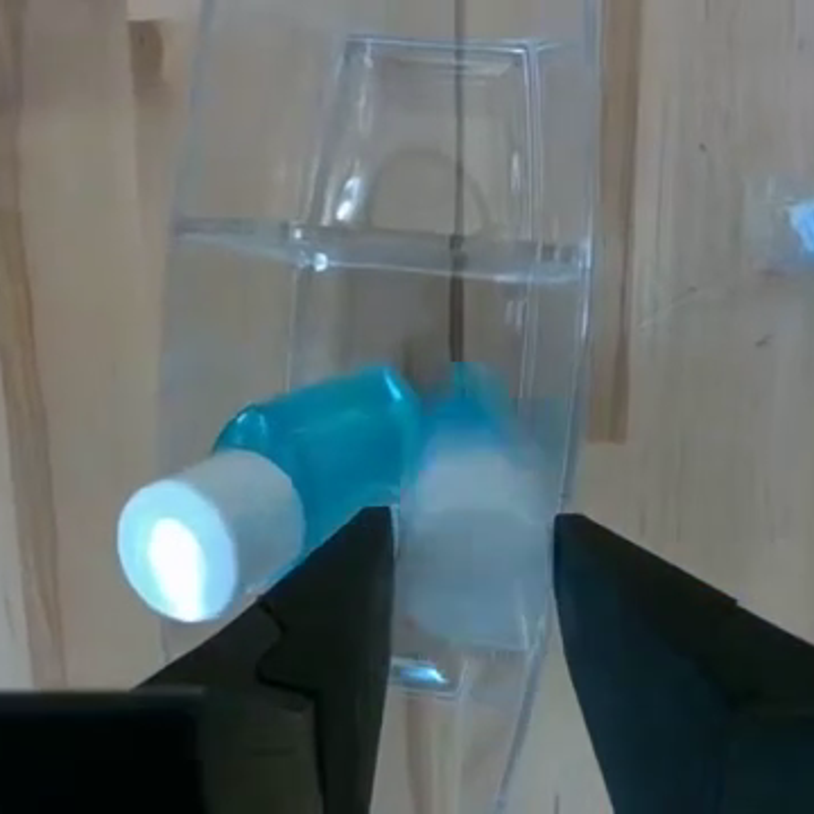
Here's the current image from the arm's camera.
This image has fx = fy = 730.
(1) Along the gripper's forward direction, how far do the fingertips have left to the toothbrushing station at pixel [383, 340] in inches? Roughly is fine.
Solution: About 4 inches, forward only.
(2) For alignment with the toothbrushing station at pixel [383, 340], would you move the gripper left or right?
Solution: The toothbrushing station at pixel [383, 340]? left.
